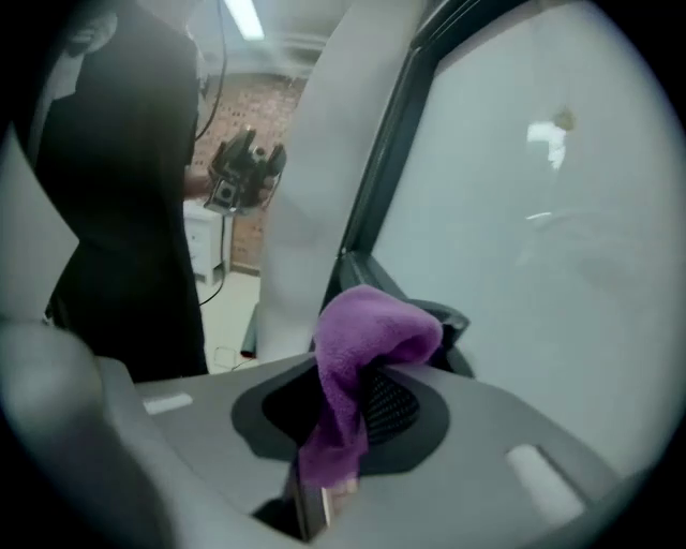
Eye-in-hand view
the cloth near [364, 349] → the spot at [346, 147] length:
24.5 in
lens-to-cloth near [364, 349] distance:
3.2 in
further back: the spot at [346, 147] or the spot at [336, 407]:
the spot at [346, 147]
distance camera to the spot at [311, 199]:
21.5 in
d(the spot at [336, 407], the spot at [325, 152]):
25.4 in
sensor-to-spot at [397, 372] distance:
2.9 in
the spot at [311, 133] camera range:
17.9 in
